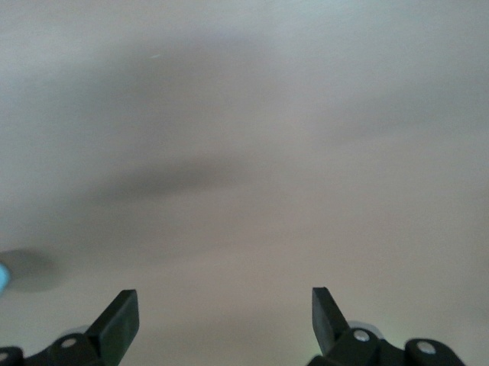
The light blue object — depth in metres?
About 0.404 m.
